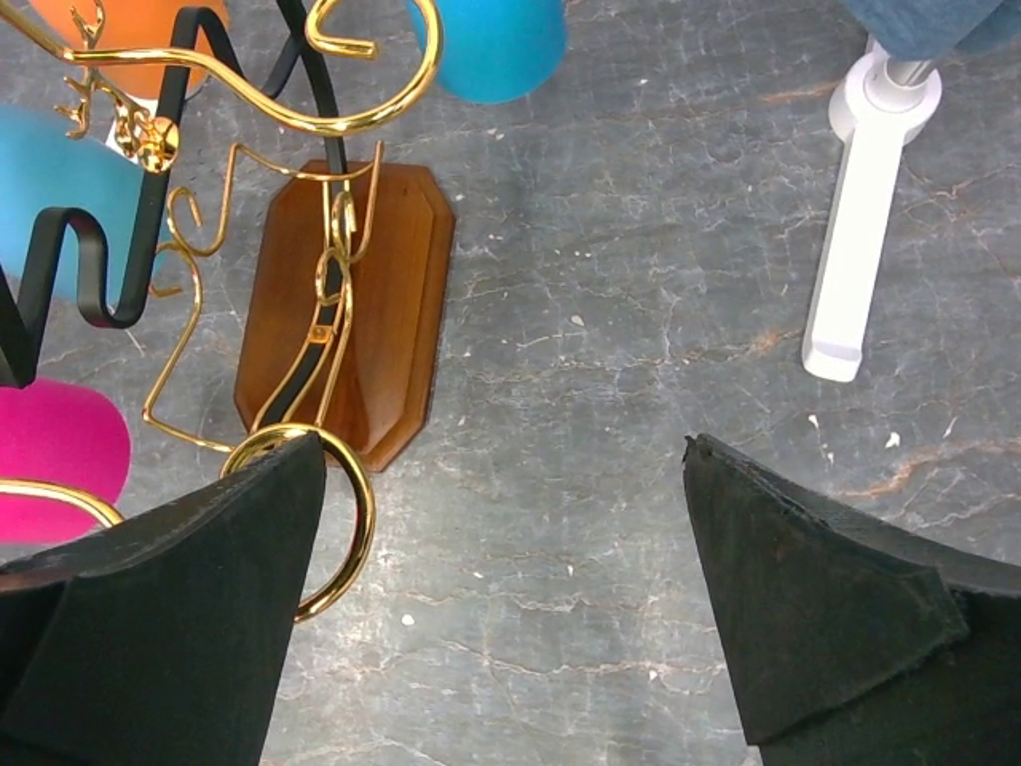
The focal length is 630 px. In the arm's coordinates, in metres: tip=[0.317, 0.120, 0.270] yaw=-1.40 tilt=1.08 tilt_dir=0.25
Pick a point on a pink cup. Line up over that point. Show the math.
Pink cup: at (66, 434)
Going straight down, the gripper lands at: (567, 484)
Gap right in the image ≈ -0.221 m
Gap up in the image ≈ 0.020 m
Image right, in the arm's axes = (cos(yaw), sin(yaw)) = (cos(-1.40), sin(-1.40)) = (0.170, -0.985)
Image up, in the arm's axes = (-sin(yaw), cos(yaw)) = (0.985, 0.170)
Move = gap right × image right + gap up × image up = -0.221 × (0.170, -0.985) + 0.020 × (0.985, 0.170) = (-0.018, 0.221) m
Target = tip + move = (0.317, 0.120) + (-0.018, 0.221) = (0.299, 0.341) m
Distance to move = √((-0.018)² + 0.221²) = 0.222 m
Lined up to begin with (within 0.02 m)? 0.222 ≥ 0.02, so no
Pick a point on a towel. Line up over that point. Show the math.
Towel: at (916, 31)
Going straight down, the gripper lands at: (567, 484)
Gap right in the image ≈ 0.142 m
Gap up in the image ≈ 0.158 m
Image right, in the arm's axes = (cos(yaw), sin(yaw)) = (cos(-1.40), sin(-1.40)) = (0.170, -0.985)
Image up, in the arm's axes = (-sin(yaw), cos(yaw)) = (0.985, 0.170)
Move = gap right × image right + gap up × image up = 0.142 × (0.170, -0.985) + 0.158 × (0.985, 0.170) = (0.180, -0.113) m
Target = tip + move = (0.317, 0.120) + (0.180, -0.113) = (0.497, 0.007) m
Distance to move = √(0.180² + (-0.113)²) = 0.213 m
Lined up to begin with (within 0.02 m)? 0.213 ≥ 0.02, so no
